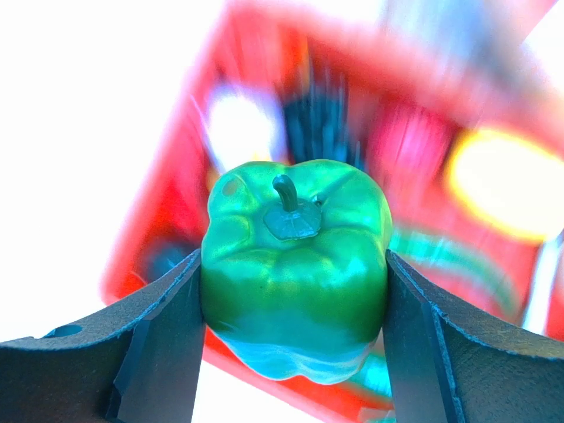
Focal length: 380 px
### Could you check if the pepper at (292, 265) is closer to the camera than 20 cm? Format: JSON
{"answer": true}

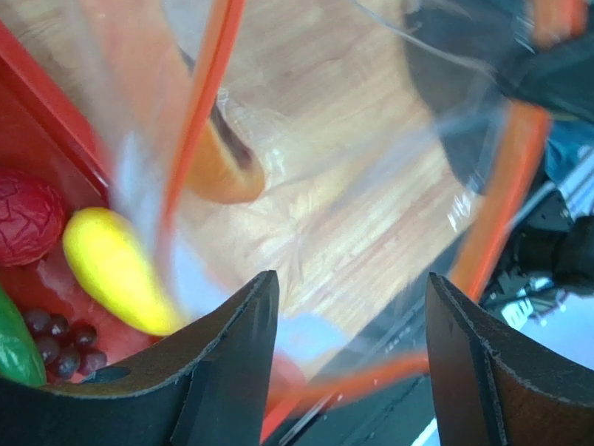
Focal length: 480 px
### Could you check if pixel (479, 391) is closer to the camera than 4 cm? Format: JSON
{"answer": false}

